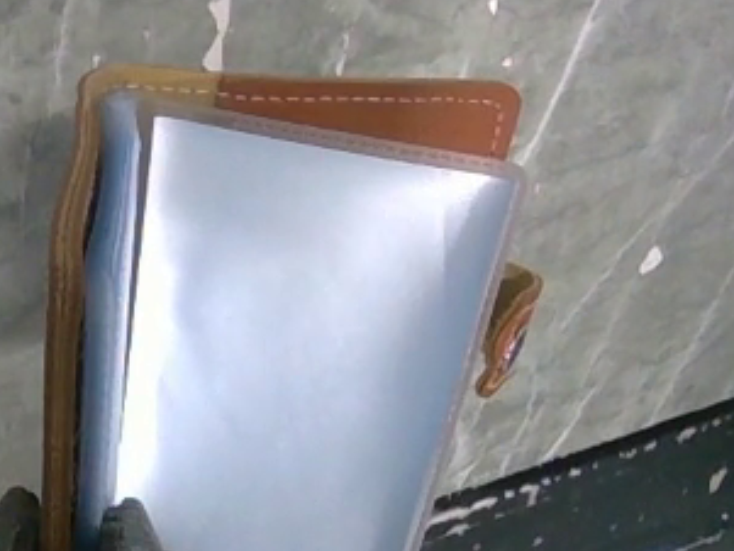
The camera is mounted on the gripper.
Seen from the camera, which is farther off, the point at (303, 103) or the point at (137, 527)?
the point at (303, 103)
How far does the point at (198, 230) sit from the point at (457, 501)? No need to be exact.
approximately 24 cm
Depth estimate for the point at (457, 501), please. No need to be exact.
approximately 38 cm
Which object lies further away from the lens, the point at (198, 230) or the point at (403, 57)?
the point at (403, 57)
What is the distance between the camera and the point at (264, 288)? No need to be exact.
approximately 17 cm
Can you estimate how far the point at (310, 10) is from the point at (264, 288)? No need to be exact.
approximately 12 cm
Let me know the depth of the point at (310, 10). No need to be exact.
approximately 27 cm
